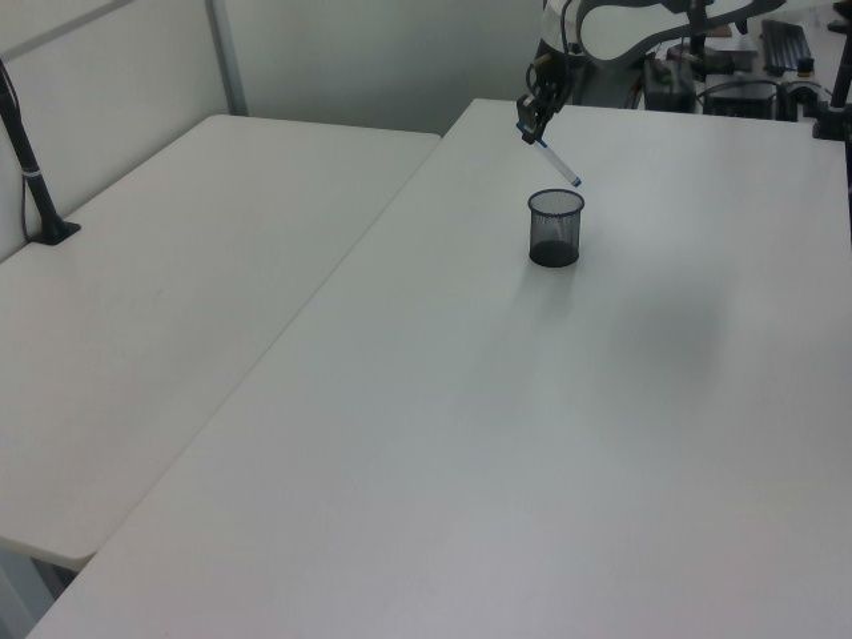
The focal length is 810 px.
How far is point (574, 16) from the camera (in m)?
1.114
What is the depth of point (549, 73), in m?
1.195
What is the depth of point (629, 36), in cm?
99.4
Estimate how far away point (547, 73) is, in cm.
119.6
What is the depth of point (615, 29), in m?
0.995
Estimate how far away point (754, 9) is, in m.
0.919
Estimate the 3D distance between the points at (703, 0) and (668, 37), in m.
0.058
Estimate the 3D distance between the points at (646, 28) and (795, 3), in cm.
16.4
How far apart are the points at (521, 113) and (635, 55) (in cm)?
26.3
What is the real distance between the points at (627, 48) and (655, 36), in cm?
3.6
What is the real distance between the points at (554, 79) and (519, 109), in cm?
7.1
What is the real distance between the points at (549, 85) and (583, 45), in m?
0.183
